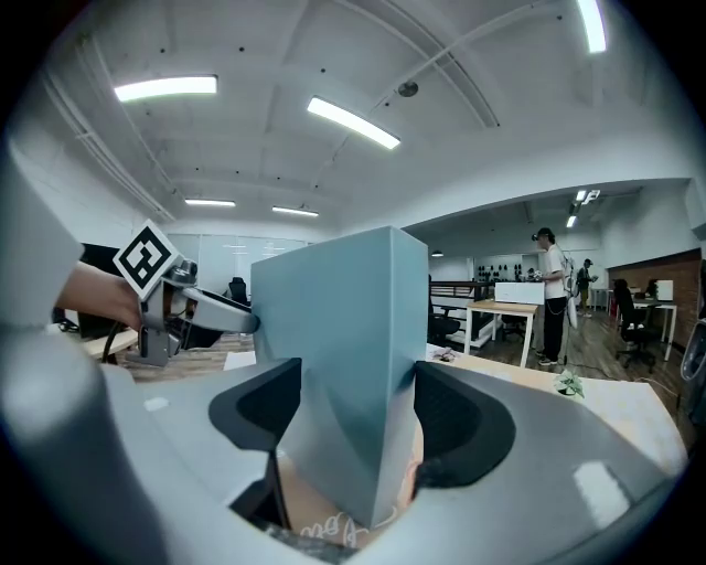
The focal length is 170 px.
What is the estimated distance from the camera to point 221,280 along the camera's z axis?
3889 mm

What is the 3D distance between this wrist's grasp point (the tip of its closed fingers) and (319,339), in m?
0.026

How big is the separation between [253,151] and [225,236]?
2.517 metres

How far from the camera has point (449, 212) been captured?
236.4cm

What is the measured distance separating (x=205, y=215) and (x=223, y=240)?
0.905 m

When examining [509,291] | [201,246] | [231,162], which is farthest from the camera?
[201,246]

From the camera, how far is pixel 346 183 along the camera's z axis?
406.7 centimetres

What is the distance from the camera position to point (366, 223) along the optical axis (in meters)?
4.246

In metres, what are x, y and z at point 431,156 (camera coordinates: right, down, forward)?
(1.383, -2.243, 2.464)

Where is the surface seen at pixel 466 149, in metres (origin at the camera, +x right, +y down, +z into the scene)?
(1.742, -2.055, 1.940)

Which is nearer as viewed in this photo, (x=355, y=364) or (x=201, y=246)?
(x=355, y=364)

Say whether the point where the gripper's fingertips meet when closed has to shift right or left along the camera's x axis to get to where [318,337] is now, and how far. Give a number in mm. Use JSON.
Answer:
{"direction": "left", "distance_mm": 21}

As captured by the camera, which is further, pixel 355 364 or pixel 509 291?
pixel 509 291

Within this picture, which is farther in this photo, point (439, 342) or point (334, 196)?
point (334, 196)

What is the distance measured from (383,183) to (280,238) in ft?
10.965

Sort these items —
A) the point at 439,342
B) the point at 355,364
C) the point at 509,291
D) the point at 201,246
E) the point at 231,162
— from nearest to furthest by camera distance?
the point at 355,364, the point at 509,291, the point at 439,342, the point at 231,162, the point at 201,246

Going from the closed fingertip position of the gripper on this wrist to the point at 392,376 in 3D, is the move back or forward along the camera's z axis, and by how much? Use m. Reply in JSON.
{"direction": "back", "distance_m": 0.021}

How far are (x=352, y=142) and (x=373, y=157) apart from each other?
577 mm

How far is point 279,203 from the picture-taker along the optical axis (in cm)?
468.5

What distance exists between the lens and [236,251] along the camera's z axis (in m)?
4.131

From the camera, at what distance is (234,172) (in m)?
3.078

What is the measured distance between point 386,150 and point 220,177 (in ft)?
12.788

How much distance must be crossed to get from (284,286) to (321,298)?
0.178 feet

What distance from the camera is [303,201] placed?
484.7cm

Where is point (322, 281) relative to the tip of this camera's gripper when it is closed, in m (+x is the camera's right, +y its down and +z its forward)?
(-0.017, -0.051, 0.014)

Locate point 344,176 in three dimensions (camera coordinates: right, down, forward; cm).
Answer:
(-26.9, -256.3, 373.1)

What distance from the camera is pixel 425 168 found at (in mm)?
2623
